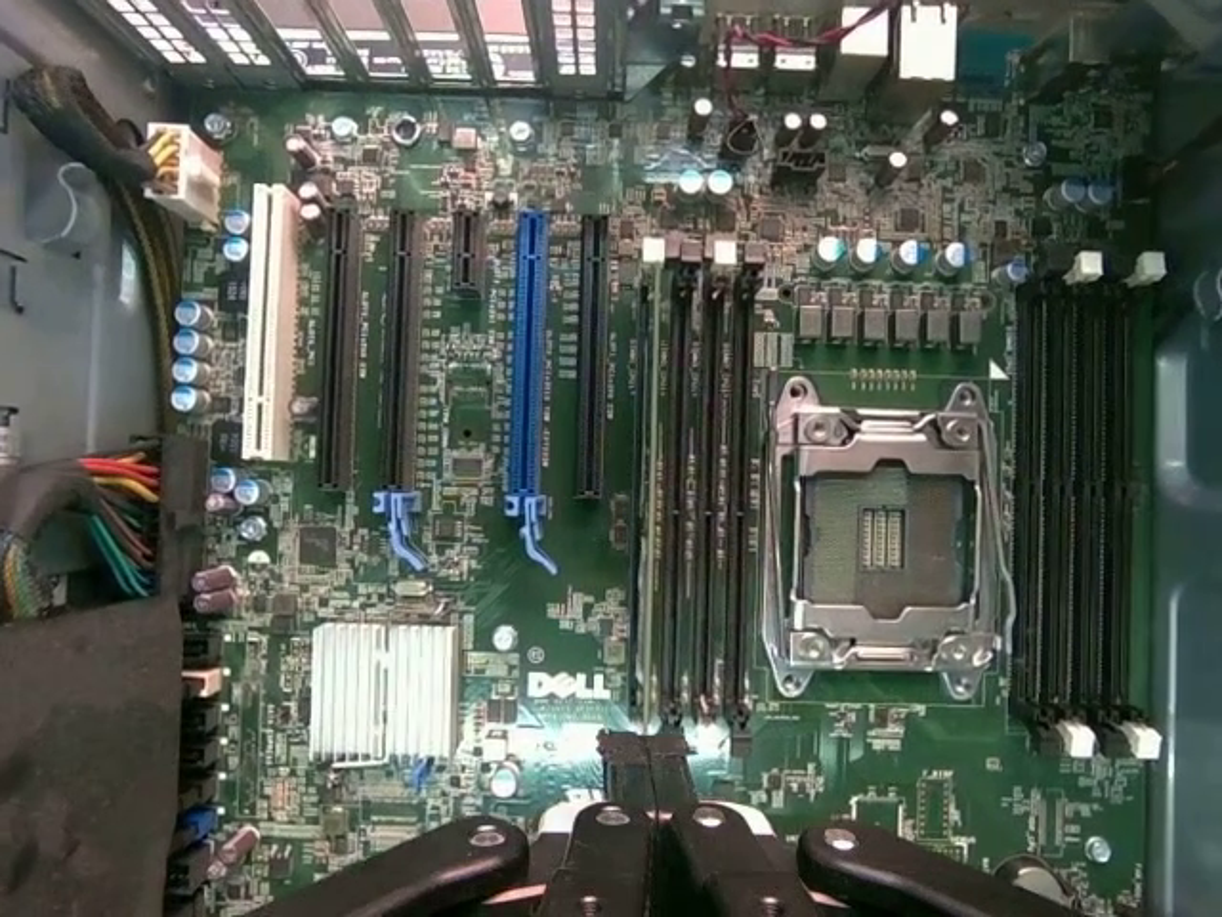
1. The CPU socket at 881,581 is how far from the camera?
Approx. 243 millimetres
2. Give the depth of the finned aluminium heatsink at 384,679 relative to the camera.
Approx. 235 millimetres
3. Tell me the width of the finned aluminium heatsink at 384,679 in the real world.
Approx. 45 millimetres
